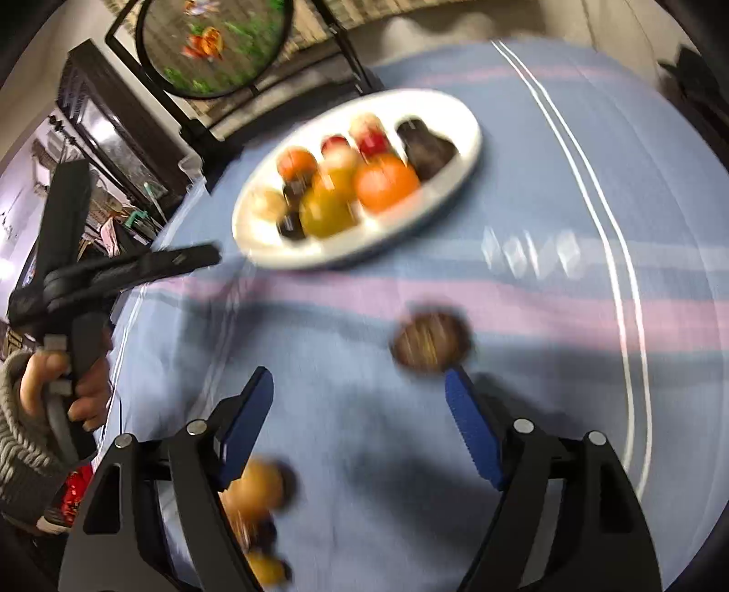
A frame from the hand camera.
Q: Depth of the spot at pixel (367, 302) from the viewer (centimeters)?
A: Around 18.6 centimetres.
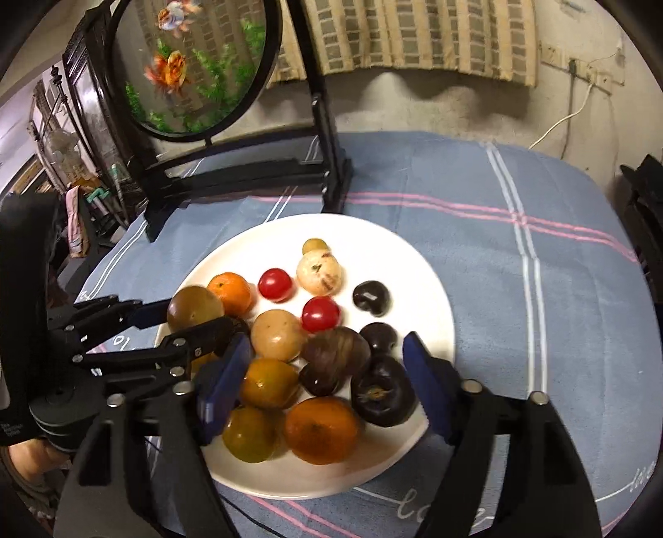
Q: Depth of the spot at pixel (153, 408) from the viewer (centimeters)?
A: Around 6.3 centimetres.
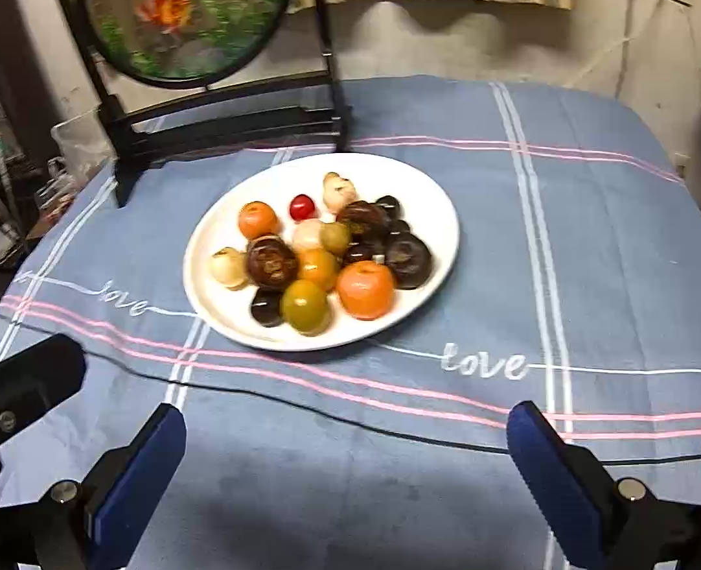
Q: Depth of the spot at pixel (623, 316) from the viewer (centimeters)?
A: Around 27.8 centimetres.
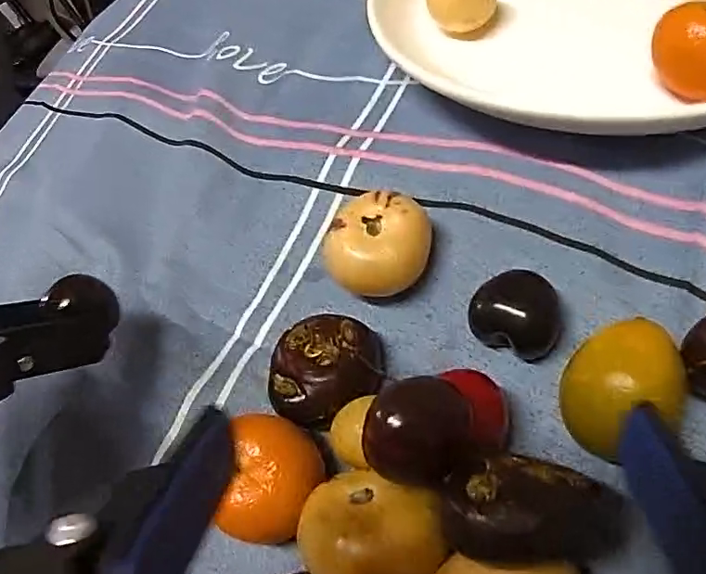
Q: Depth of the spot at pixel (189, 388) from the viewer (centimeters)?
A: Around 23.4 centimetres.
